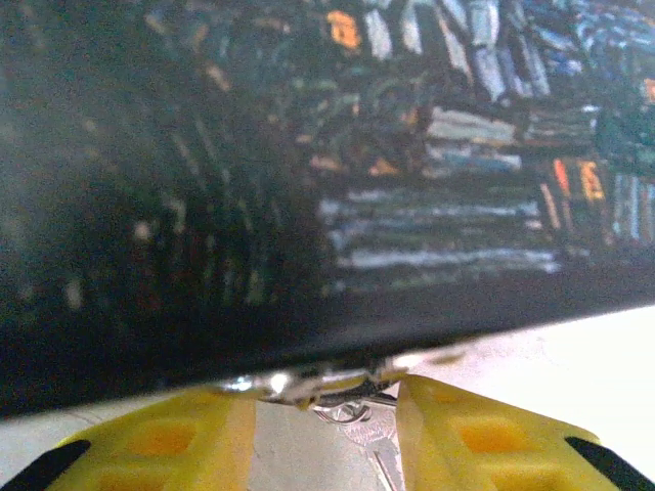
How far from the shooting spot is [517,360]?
0.14m

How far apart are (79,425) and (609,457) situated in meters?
0.10

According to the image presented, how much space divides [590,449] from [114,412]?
0.10 metres

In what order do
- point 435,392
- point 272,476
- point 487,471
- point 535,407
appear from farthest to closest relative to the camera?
1. point 535,407
2. point 272,476
3. point 435,392
4. point 487,471

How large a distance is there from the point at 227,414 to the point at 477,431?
44mm

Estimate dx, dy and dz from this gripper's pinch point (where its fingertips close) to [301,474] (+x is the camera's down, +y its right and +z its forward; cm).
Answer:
(2.5, -0.6, 1.3)

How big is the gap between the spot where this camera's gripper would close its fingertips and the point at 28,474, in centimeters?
5.6

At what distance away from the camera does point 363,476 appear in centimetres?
11.2

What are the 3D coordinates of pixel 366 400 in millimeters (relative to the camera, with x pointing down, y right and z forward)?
(44, 13, 114)

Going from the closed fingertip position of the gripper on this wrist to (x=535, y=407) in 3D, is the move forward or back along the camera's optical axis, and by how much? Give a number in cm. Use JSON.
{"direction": "forward", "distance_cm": 4.9}

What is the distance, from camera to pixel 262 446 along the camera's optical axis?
0.10 metres

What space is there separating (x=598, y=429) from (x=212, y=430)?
0.15m

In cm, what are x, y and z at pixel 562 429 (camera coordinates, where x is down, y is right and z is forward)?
(3.0, 4.0, 6.6)

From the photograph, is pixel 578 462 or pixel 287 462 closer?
pixel 578 462

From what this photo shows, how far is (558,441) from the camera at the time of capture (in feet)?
0.20

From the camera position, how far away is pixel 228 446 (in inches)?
2.80

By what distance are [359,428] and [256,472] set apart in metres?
0.03

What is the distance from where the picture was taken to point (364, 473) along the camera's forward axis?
0.368 ft

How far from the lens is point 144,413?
0.07 m

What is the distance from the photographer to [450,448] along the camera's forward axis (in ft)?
0.20

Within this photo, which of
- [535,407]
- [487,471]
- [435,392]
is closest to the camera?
[487,471]

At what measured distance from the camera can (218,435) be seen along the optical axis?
6.5 cm

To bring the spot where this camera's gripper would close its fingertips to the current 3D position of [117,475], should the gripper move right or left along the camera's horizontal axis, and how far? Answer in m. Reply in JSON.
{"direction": "left", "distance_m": 0.030}

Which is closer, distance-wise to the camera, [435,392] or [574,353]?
[435,392]

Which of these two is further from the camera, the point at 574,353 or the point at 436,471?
the point at 574,353

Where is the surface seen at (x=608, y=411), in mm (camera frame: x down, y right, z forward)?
(64, 112, 155)

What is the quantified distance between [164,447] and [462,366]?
0.319 ft
